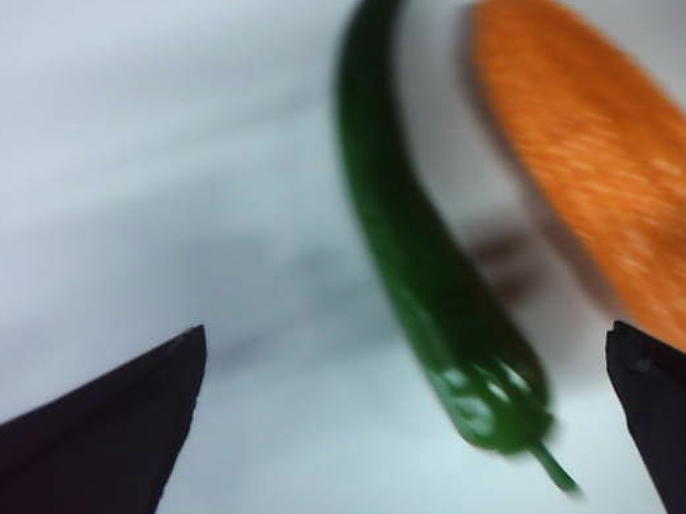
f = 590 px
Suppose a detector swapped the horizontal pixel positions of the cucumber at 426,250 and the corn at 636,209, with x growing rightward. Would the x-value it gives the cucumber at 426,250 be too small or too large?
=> too large
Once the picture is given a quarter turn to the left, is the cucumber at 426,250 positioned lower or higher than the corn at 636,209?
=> lower
